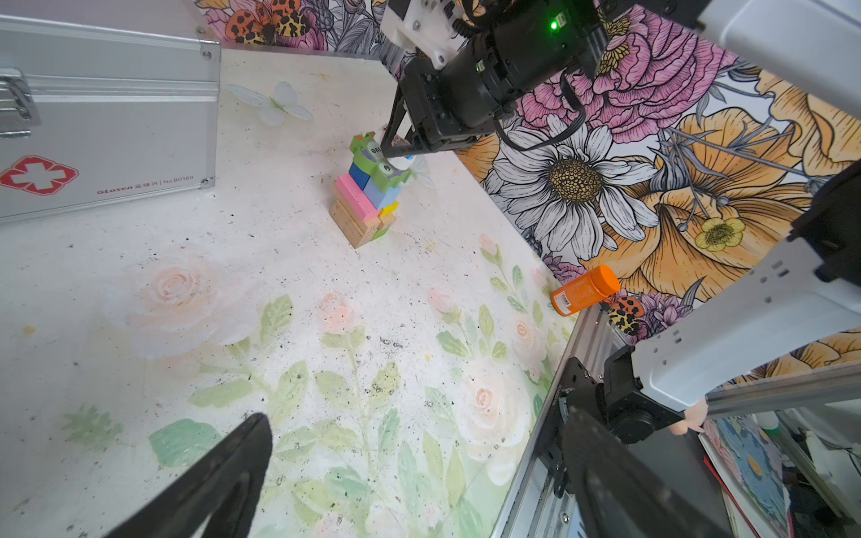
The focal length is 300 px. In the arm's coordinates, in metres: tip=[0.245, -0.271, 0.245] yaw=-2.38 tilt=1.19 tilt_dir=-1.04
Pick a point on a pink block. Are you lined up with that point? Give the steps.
Pink block: at (366, 211)
Going straight down, the gripper lands at: (280, 483)
Gap right in the image ≈ 0.024 m
Gap up in the image ≈ 0.257 m
Image right, in the arm's axes = (cos(yaw), sin(yaw)) = (cos(-2.38), sin(-2.38)) = (-0.724, -0.690)
Image up, in the arm's axes = (-sin(yaw), cos(yaw)) = (0.690, -0.724)
Move = gap right · image right + gap up · image up = 0.024 · (-0.724, -0.690) + 0.257 · (0.690, -0.724) = (0.160, -0.203) m
New position = tip + move = (0.245, -0.271) + (0.160, -0.203) = (0.405, -0.474) m
Length of the move = √(0.160² + (-0.203)²) = 0.258 m
Lined up (within 0.02 m)? 0.258 ≥ 0.02, so no
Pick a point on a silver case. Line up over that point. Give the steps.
Silver case: at (123, 83)
Going straight down, the gripper lands at: (280, 483)
Gap right in the image ≈ -0.185 m
Gap up in the image ≈ 0.213 m
Image right, in the arm's axes = (cos(yaw), sin(yaw)) = (cos(-2.38), sin(-2.38)) = (-0.724, -0.690)
Image up, in the arm's axes = (-sin(yaw), cos(yaw)) = (0.690, -0.724)
Move = gap right · image right + gap up · image up = -0.185 · (-0.724, -0.690) + 0.213 · (0.690, -0.724) = (0.281, -0.027) m
New position = tip + move = (0.245, -0.271) + (0.281, -0.027) = (0.526, -0.298) m
Length of the move = √(0.281² + (-0.027)²) = 0.282 m
Lined up before moving (within 0.02 m)? 0.282 ≥ 0.02, so no
